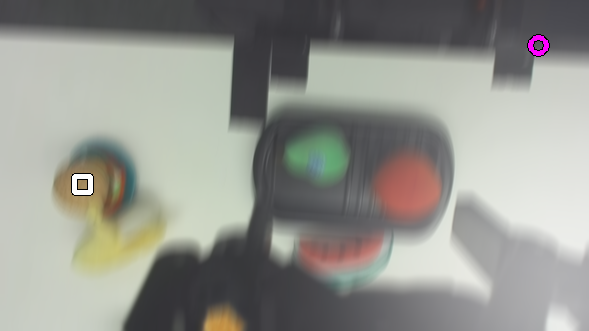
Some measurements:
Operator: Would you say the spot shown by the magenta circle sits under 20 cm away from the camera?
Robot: no
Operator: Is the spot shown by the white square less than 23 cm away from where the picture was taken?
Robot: no
